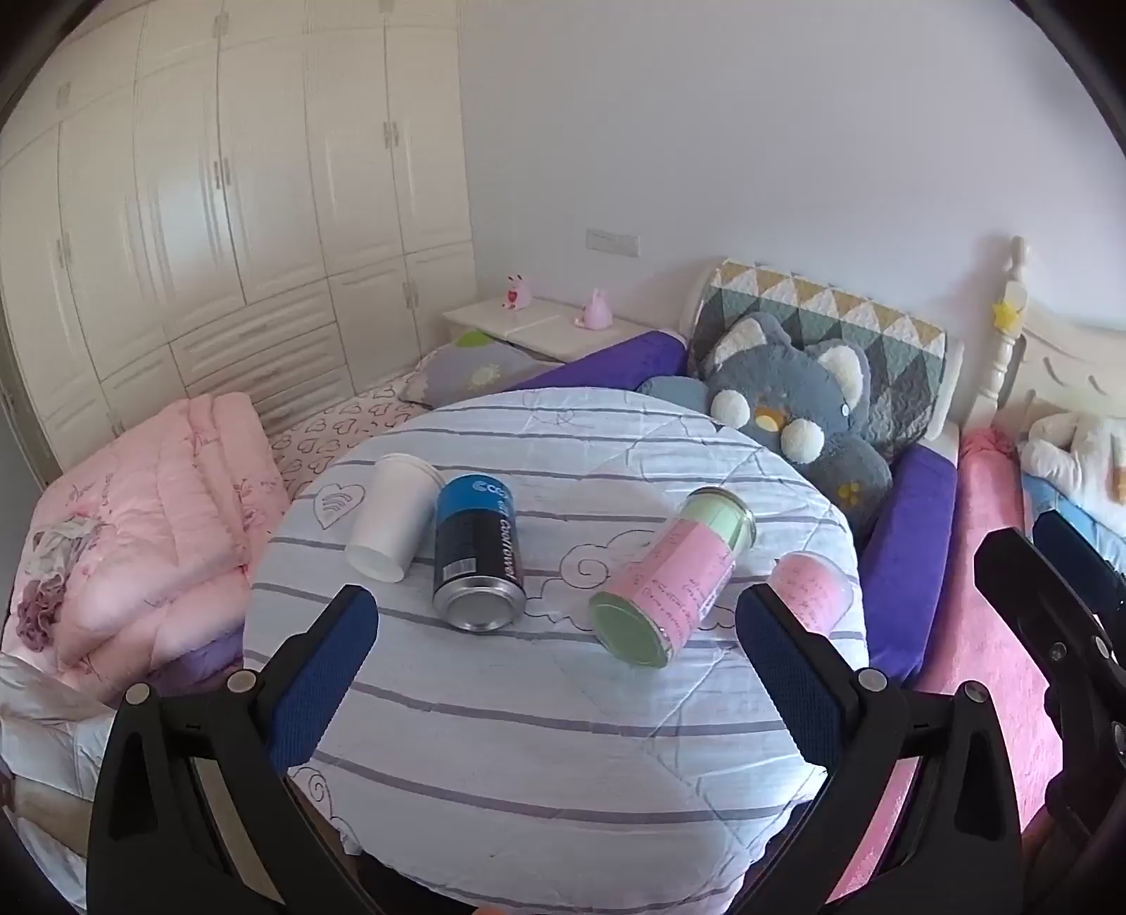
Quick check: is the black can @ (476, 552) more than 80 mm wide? no
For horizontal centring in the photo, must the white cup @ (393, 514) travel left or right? right
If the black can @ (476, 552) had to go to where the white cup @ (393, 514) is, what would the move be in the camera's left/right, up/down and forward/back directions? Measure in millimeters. left: 76 mm; up: 19 mm; forward: 45 mm
